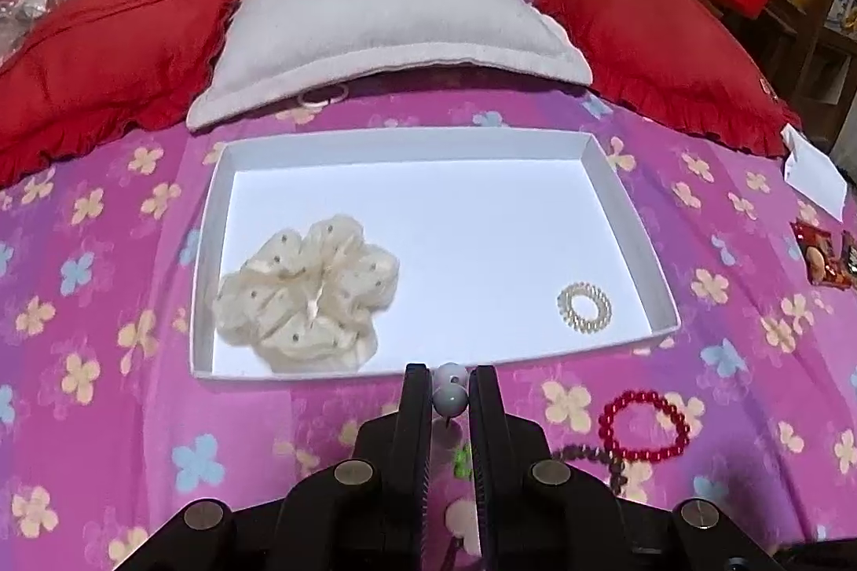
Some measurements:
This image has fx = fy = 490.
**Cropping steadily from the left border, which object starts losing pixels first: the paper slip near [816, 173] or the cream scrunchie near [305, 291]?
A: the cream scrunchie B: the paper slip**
A: the cream scrunchie

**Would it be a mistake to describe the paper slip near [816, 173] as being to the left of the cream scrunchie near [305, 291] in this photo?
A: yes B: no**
A: yes

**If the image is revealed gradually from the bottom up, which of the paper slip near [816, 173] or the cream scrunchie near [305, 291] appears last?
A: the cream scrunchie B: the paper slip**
B: the paper slip

